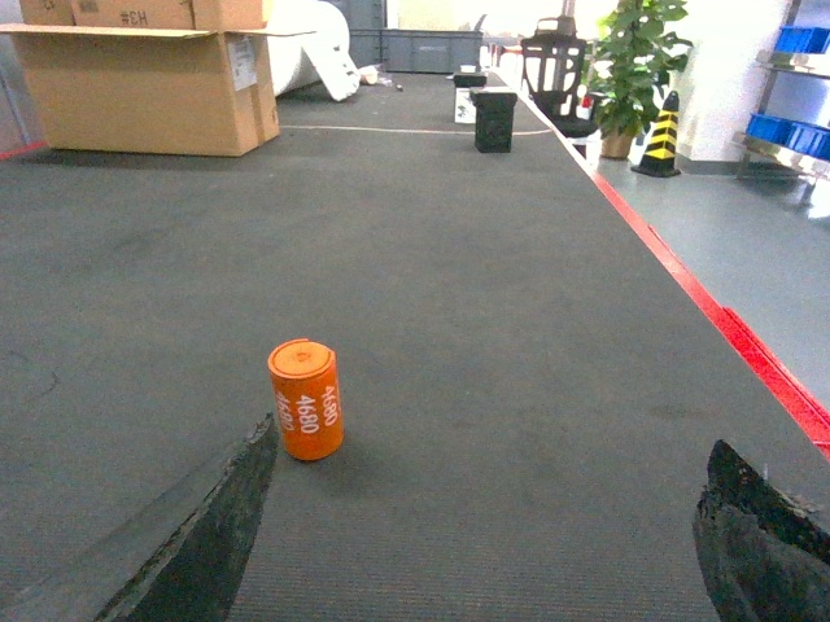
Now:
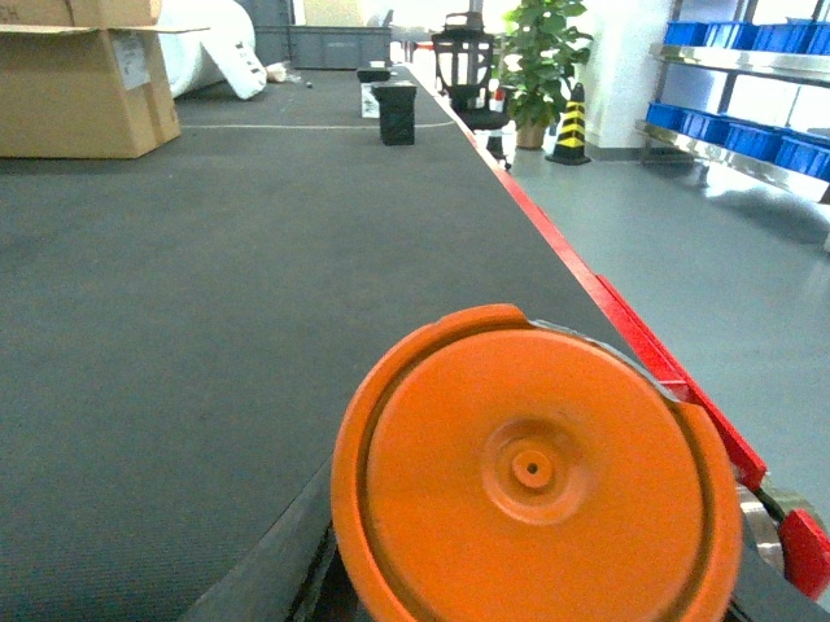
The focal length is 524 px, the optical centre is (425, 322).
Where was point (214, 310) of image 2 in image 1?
[319, 318]
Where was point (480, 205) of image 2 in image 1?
[585, 221]
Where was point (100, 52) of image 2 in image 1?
[216, 54]
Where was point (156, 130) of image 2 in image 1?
[258, 129]
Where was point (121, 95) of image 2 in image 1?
[231, 95]
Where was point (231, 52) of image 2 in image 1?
[329, 55]
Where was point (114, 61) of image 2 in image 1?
[228, 63]
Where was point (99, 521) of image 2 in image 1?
hidden
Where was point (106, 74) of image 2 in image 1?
[220, 75]
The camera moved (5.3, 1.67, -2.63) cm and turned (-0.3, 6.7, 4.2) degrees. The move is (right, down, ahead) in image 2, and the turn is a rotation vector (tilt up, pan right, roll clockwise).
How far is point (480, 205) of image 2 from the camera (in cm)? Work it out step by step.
Same point in image 1: (585, 221)
Lens distortion: small
With the camera's turn undone = (585, 221) rotated by (0.3, -6.7, -4.2) degrees = (513, 212)
Shift in x = 513 − 480 = 33 px
Pixels from centre = 513 − 425 = 88 px
Depth = (focal length × move right − pixels from centre × move ahead) / shift = (524 × 5.3 − 88 × (-2.63)) / 33 = (2777.2 − (-231.44)) / 33 = 3008.64 / 33 = 91.2 cm
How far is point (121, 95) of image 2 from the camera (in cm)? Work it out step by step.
Same point in image 1: (231, 95)
Lens distortion: small
With the camera's turn undone = (231, 95) rotated by (0.3, -6.7, -4.2) degrees = (140, 97)
Shift in x = 140 − 121 = 19 px
Pixels from centre = 140 − 425 = -285 px
Depth = (focal length × move right − pixels from centre × move ahead) / shift = (524 × 5.3 − (-285) × (-2.63)) / 19 = (2777.2 − 749.55) / 19 = 2027.65 / 19 = 106.7 cm
